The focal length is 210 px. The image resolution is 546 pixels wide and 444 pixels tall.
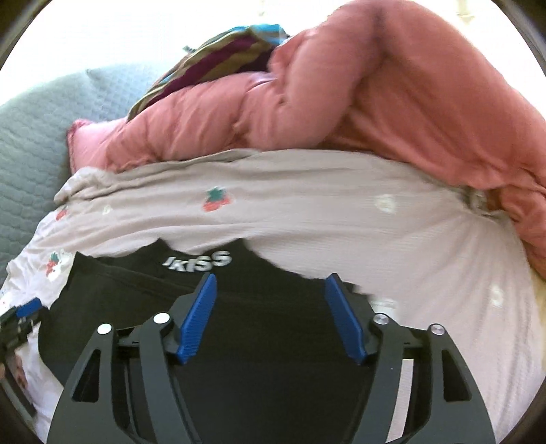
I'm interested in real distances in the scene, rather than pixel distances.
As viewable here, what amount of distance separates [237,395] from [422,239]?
0.29 meters

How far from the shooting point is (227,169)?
404 millimetres

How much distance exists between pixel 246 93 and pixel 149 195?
297mm

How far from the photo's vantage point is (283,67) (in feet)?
1.13

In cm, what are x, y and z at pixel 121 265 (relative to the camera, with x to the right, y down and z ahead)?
(-22.8, 6.2, 25.7)

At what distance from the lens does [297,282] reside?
21.6cm

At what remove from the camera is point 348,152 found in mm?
362

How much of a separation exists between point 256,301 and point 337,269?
9.7 centimetres

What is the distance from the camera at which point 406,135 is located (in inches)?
12.08

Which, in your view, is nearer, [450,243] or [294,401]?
[294,401]

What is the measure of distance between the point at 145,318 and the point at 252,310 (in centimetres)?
12.1

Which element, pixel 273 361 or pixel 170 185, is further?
pixel 170 185

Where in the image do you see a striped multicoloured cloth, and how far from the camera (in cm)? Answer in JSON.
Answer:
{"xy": [212, 65], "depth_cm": 39.5}

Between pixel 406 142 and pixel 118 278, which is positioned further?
pixel 406 142

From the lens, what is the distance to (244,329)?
0.18 metres

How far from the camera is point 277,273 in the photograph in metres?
0.23

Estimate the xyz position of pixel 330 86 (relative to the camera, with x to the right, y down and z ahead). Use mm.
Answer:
(100, -235, 290)

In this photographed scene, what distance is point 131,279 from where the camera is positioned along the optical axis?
0.23 m
